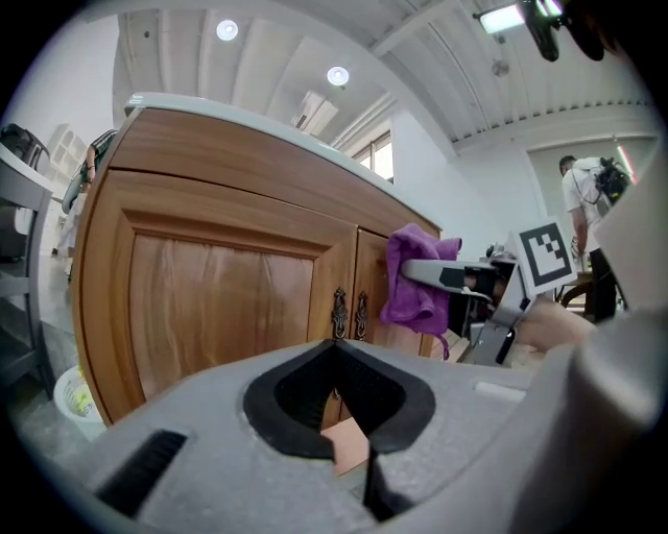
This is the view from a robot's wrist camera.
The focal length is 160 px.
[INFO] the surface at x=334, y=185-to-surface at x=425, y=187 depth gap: 86.8 inches
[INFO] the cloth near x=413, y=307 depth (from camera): 6.8 inches
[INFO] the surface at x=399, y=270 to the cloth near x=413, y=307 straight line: 1.9 inches
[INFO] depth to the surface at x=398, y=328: 10.2 inches
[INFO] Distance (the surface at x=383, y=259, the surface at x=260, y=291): 6.6 inches
